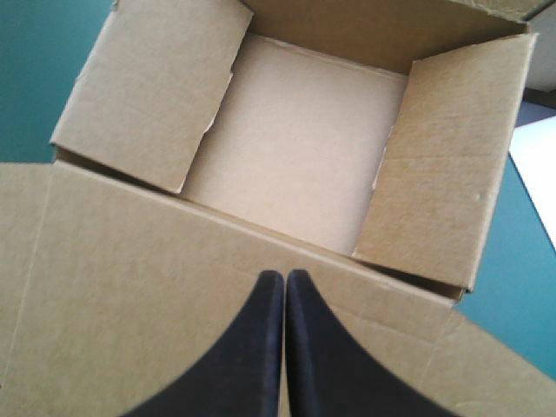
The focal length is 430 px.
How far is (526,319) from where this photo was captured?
0.347 metres

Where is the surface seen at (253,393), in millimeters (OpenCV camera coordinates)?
(-4, 31, 65)

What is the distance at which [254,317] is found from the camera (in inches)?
3.59

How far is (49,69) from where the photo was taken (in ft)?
1.403

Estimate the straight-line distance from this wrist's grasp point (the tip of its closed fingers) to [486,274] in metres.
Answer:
0.293

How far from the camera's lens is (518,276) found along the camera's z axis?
1.166 ft

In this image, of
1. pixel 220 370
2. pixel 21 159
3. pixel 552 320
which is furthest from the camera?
pixel 21 159

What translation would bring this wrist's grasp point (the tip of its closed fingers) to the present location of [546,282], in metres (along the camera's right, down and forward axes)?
(0.217, 0.045, 0.230)

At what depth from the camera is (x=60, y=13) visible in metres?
0.440

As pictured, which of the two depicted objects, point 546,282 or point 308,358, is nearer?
point 308,358

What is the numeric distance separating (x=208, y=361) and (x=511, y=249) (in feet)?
1.160

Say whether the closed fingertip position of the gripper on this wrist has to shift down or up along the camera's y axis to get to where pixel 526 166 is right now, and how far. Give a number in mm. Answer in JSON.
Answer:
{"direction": "up", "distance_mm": 52}

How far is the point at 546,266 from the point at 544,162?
100 mm

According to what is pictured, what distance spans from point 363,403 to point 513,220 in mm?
358

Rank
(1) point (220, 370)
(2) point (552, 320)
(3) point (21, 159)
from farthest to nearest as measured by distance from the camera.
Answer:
(3) point (21, 159) > (2) point (552, 320) > (1) point (220, 370)

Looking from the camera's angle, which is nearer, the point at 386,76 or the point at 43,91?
the point at 386,76

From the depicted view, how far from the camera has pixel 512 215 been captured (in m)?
0.368

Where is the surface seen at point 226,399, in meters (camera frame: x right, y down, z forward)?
(-0.007, 0.031, 0.063)

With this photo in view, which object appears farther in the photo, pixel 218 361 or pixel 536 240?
pixel 536 240

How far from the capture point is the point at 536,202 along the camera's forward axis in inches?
14.86

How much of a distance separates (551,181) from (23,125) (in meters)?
0.495

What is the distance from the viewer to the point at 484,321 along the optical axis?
34.8cm

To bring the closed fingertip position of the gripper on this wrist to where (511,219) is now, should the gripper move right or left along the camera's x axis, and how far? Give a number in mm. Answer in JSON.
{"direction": "right", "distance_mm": 197}

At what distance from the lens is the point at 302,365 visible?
0.076 metres

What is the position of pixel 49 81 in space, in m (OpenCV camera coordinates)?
(-0.224, -0.105, 0.425)

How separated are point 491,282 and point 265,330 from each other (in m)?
0.326

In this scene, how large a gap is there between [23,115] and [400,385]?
0.451 meters
